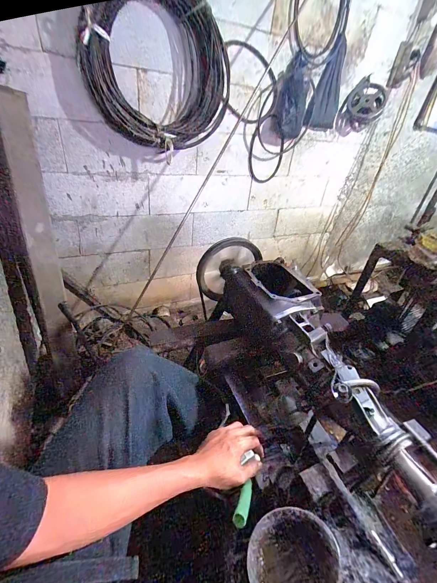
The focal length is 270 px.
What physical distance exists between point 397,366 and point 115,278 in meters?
1.566

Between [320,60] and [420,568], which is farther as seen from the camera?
[320,60]

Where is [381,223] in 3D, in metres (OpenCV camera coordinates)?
(1.375, -0.571, 2.256)

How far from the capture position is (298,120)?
4.453ft

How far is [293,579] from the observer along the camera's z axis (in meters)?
0.359

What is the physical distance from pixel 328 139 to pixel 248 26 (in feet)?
2.416

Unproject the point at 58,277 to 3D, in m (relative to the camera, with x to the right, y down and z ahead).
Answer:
(-0.744, -0.067, 1.249)

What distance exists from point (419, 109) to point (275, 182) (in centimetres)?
103.3

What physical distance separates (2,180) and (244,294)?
3.557 ft

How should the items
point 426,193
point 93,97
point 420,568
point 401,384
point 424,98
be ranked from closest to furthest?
point 420,568
point 93,97
point 401,384
point 424,98
point 426,193

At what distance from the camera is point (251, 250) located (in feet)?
2.843

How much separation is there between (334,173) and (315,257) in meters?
0.580

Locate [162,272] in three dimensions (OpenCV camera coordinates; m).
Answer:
(-0.339, -0.118, 1.631)

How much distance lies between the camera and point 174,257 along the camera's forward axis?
1601 millimetres

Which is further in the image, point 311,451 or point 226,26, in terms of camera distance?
point 226,26

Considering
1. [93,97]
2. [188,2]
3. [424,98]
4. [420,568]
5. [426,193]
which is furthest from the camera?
[426,193]

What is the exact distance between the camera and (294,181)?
1.627 metres

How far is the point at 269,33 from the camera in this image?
44.60 inches

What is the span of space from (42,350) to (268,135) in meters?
1.561

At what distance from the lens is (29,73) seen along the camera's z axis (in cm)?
105.4

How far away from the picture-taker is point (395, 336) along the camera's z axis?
155.9 centimetres

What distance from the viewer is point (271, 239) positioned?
1.815m

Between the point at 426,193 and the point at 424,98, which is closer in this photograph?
the point at 424,98
